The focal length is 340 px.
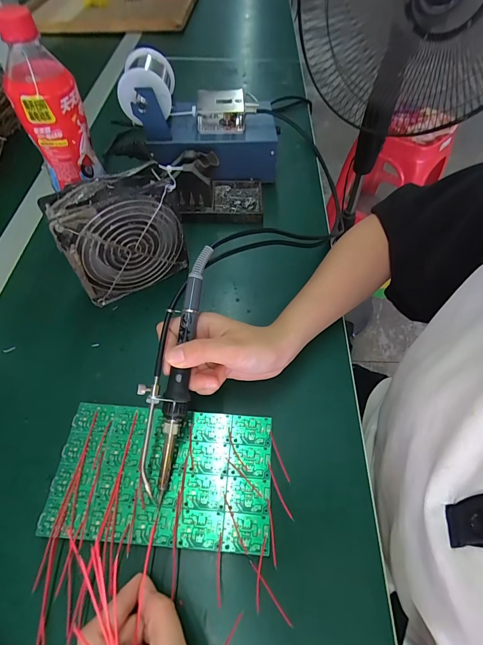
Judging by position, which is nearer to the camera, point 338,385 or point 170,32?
point 338,385

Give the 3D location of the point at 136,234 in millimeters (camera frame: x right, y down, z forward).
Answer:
(-107, -89, 340)

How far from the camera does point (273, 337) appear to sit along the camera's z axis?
297 mm

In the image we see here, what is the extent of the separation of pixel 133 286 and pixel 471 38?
2.019 ft

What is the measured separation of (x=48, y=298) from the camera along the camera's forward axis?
0.387 metres

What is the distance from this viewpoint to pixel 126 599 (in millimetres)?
215

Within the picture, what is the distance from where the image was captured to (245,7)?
160.8 centimetres

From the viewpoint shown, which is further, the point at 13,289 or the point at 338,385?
the point at 13,289

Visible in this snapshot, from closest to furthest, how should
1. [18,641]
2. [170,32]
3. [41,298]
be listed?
[18,641]
[41,298]
[170,32]

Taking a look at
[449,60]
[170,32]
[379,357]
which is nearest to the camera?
[449,60]

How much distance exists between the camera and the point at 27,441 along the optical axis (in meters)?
0.303

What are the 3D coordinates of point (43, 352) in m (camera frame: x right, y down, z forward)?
(-0.206, 0.031, 0.350)

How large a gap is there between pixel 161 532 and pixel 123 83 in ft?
1.579

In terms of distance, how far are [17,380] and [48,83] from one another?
28.9 cm

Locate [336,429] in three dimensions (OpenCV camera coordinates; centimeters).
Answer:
(8.9, 10.1, 31.5)

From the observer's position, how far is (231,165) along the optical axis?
1.614 ft

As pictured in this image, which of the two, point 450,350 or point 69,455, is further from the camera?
point 69,455

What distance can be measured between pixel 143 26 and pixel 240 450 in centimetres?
113.8

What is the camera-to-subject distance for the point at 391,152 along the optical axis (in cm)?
115.5

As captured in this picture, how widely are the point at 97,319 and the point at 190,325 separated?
0.149m

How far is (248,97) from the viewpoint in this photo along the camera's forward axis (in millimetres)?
527

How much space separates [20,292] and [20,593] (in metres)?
0.290

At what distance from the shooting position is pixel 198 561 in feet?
0.840
